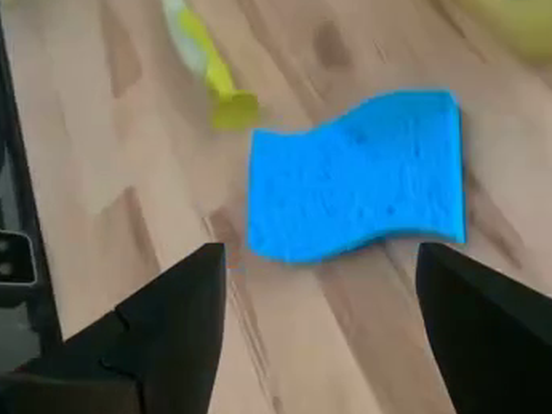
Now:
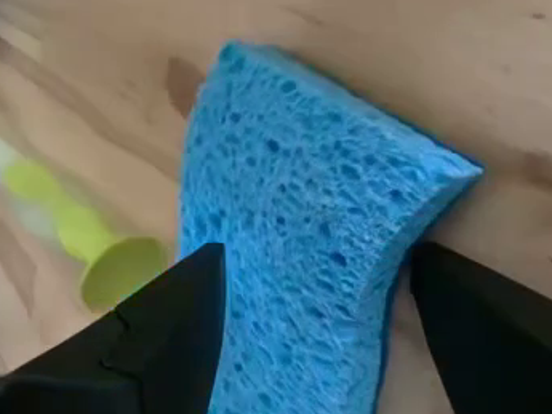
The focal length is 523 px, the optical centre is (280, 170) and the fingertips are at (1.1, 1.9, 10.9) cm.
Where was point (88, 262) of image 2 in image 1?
[220, 95]
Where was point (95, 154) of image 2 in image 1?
[241, 40]
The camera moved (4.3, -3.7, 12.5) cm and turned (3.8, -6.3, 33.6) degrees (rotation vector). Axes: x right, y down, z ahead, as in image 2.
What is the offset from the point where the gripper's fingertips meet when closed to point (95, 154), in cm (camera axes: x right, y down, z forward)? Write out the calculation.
Match in image 1: (241, 40)
Lens distortion: small
Corrected for the turn = (241, 40) rotated by (-3.8, 6.3, -33.6) degrees = (241, 101)
Parallax in x = 241 - 95 = 146 px
Pixels from centre = 241 - 280 = -39 px
Depth = (focal length * move right - pixels from centre * move ahead) / parallax = (523 * 4.3 - (-39) * 12.5) / 146 = (2248.9 - (-487.5)) / 146 = 2736.4 / 146 = 18.7 cm
Right of the camera = (x - centre x) * depth / focal length = (95 - 280) * 18.7 / 523 = -6.6 cm
Down from the camera = (y - centre y) * depth / focal length = (154 - 170) * 18.7 / 523 = -0.6 cm
Offset = (right, down, depth) - fingertips = (-6.6, -0.6, 18.7) - (1.1, 1.9, 10.9) = (-7.7, -2.5, 7.8) cm
Between the fingers? no
